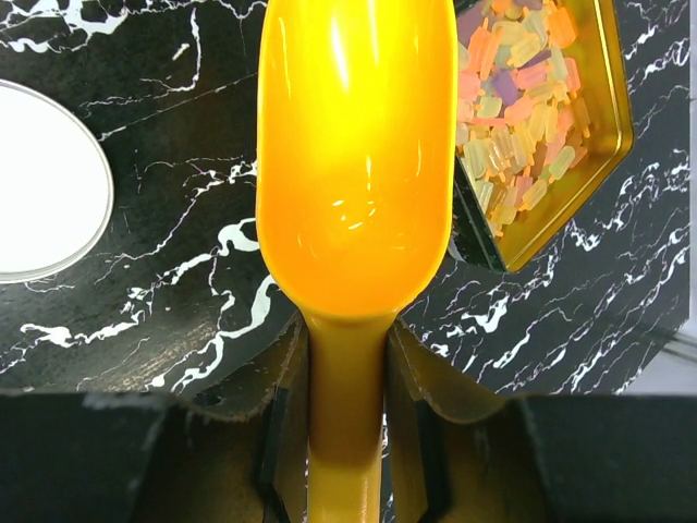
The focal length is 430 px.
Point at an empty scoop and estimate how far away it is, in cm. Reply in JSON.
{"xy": [354, 153], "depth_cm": 11.8}
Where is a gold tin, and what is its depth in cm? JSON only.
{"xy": [594, 174], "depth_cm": 34.3}
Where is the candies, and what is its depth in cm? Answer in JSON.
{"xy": [523, 98], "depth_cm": 32.3}
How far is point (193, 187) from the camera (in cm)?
22.9
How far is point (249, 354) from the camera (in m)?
0.268
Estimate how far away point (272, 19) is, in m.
0.116
